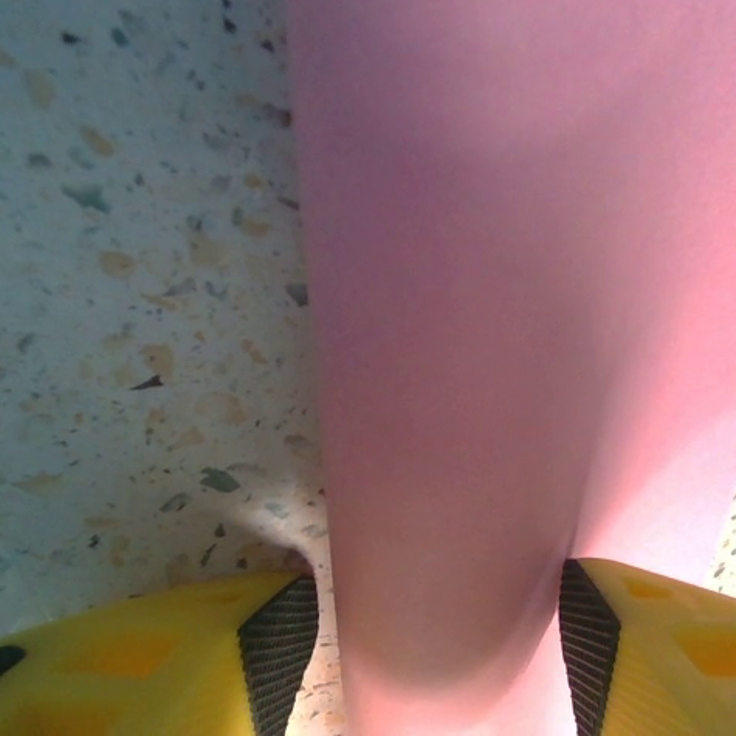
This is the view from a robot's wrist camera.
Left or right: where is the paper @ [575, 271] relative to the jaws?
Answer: Right.
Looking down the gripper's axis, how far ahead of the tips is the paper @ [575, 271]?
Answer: About 0.8 cm along the axis.
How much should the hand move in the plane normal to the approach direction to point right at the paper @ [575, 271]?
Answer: Move 1.9 cm to the right and 4.8 cm up.
